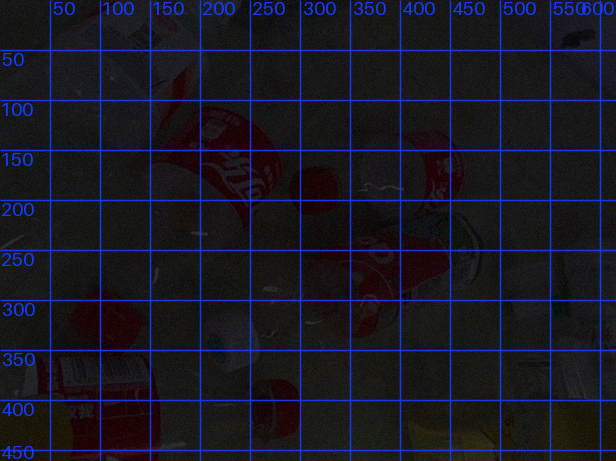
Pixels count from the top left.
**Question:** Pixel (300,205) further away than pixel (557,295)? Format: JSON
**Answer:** {"result": false}

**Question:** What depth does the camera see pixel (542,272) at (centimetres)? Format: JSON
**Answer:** {"result_cm": 42.3}

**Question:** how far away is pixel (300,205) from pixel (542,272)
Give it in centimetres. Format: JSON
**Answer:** {"result_cm": 24.3}

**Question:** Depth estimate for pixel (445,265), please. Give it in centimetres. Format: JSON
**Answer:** {"result_cm": 32.3}

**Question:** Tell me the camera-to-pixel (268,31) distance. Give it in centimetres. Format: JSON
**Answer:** {"result_cm": 33.1}

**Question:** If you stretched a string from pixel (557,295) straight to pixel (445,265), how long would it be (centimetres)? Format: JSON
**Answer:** {"result_cm": 16.4}

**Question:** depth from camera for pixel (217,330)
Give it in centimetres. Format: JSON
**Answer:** {"result_cm": 24.7}

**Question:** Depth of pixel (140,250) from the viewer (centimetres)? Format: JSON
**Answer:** {"result_cm": 23.8}

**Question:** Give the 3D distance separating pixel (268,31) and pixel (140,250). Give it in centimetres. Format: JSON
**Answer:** {"result_cm": 18.1}

